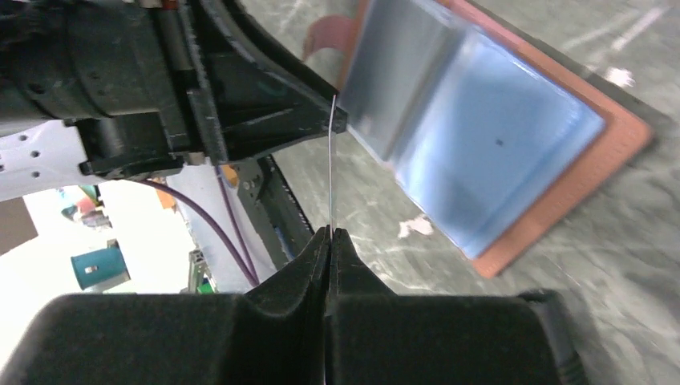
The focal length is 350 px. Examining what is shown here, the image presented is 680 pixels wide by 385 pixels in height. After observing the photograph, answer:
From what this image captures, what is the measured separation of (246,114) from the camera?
0.196m

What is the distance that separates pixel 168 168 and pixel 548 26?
13.77 inches

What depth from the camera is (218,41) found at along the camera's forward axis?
0.166m

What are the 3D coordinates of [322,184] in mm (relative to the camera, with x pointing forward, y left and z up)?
(304, 20, 6)

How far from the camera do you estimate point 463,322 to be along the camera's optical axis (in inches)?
1.23

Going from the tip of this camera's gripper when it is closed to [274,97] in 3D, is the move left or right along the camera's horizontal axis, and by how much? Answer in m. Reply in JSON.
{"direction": "left", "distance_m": 0.035}

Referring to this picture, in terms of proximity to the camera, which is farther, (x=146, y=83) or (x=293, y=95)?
(x=293, y=95)

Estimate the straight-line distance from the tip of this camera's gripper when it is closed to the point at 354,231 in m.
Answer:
0.137

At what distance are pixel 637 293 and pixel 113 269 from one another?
8.835ft

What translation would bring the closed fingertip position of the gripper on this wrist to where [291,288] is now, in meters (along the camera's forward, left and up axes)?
(-0.068, 0.007, -0.004)

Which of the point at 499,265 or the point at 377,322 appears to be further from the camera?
the point at 499,265

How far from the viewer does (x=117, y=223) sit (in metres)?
2.180

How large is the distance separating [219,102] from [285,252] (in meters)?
0.243

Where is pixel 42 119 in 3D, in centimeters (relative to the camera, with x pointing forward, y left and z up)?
(17.6, 15.6, 3.6)

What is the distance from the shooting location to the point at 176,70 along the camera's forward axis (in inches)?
6.69

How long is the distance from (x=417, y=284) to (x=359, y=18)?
17.8 cm

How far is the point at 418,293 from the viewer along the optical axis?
0.241m

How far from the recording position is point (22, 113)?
168 millimetres

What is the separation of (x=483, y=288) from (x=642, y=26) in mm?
139

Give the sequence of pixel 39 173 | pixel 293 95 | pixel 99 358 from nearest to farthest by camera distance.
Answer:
pixel 99 358 → pixel 293 95 → pixel 39 173

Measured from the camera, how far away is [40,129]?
0.307 m

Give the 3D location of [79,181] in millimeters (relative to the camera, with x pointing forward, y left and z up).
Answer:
(321, 248, 9)

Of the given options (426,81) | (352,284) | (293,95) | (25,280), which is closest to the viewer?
(352,284)

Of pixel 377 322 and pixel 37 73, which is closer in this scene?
pixel 377 322

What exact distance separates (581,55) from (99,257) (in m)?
2.718

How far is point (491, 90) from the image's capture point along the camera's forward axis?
15.2 cm

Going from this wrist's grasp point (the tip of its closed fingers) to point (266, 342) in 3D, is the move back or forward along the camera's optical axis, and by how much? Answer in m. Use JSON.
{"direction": "back", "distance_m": 0.105}
